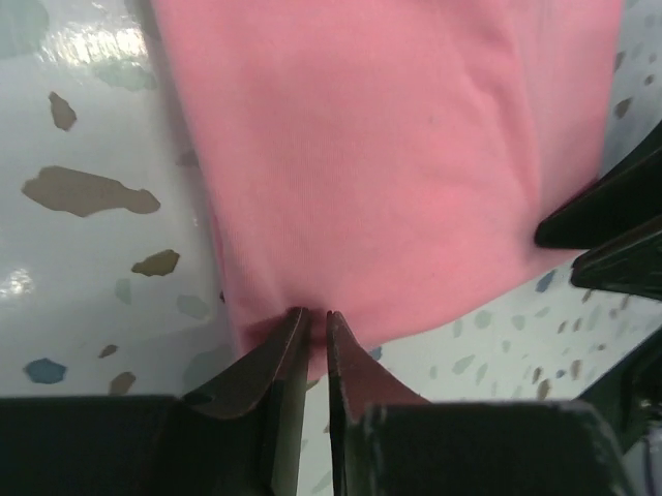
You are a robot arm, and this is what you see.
Prompt: closest to cam between the spot at pixel [560, 329] and the pink hem seen at [393, 165]?
Response: the pink hem seen at [393, 165]

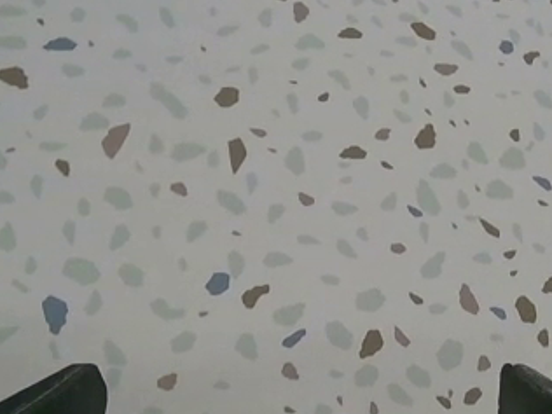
Prompt: closest to cam between the spot at pixel [191, 292] and the spot at pixel [383, 124]?
Response: the spot at pixel [191, 292]

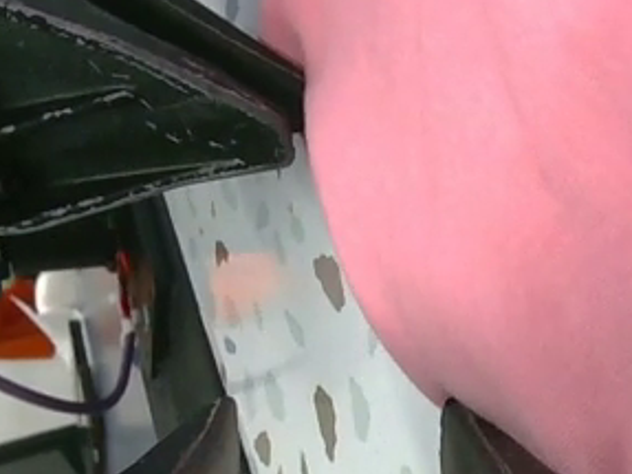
Prompt: closest to cam between the spot at pixel [221, 98] and the spot at pixel [12, 349]?
Response: the spot at pixel [221, 98]

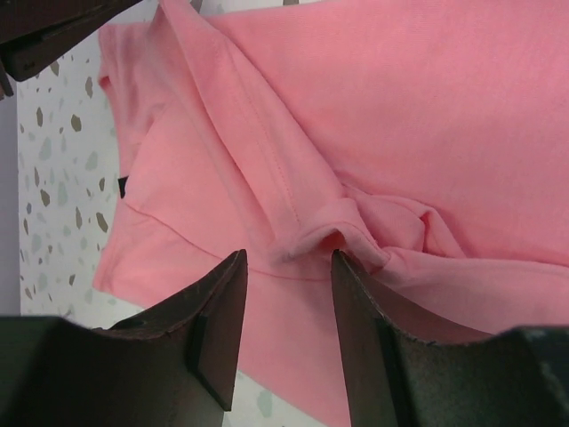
Prompt: closest to cam between the pink t-shirt seen at [399, 107] and the small dark tag seen at [122, 187]?
Response: the pink t-shirt

